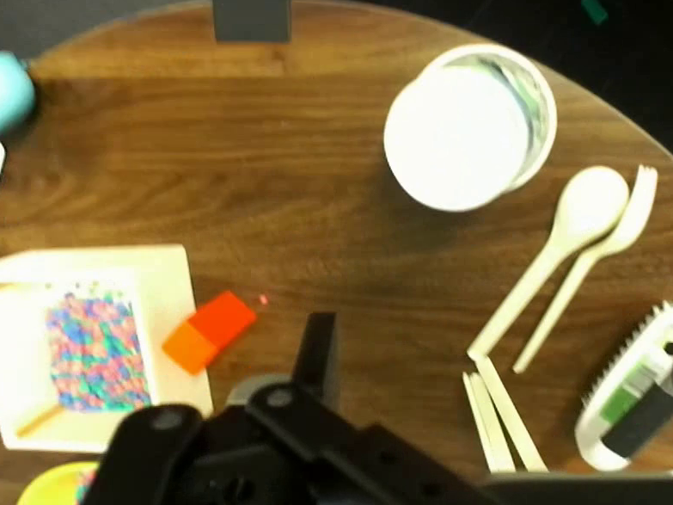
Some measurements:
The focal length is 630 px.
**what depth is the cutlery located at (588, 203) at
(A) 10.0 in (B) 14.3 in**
(B)

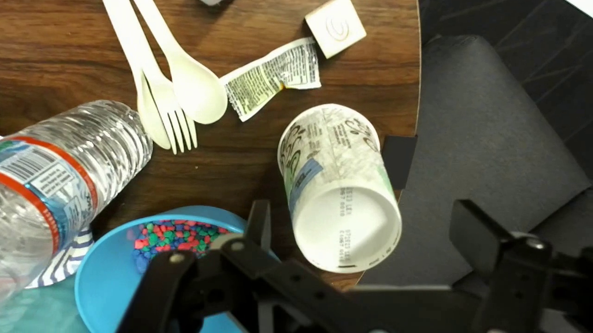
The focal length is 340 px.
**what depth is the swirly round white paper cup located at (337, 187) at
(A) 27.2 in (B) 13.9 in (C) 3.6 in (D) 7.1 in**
(D)

